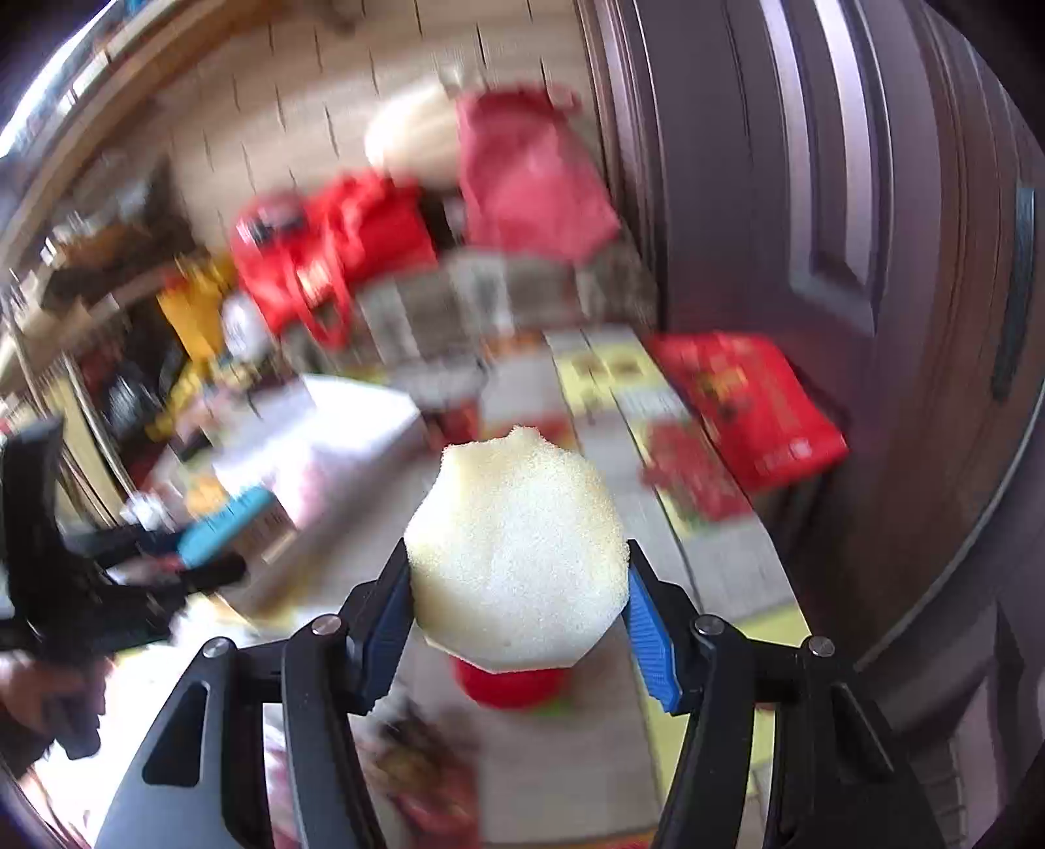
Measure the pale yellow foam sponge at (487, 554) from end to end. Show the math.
Actual span ≈ 6.0 cm
Endpoints: (411, 565), (623, 535)
Span in pixels = √((623 - 411)² + (565 - 535)²) = 214 px
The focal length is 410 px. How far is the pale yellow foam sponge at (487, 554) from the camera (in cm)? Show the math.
Depth = focal length × actual span / span in pixels = 410 × 6.0 / 214 = 11.5 cm
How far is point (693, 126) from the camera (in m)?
0.468
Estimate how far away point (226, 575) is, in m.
0.163
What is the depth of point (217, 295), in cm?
76.4
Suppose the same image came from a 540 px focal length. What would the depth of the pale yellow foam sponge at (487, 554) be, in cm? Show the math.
Depth = focal length × actual span / span in pixels = 540 × 6.0 / 214 = 15.1 cm
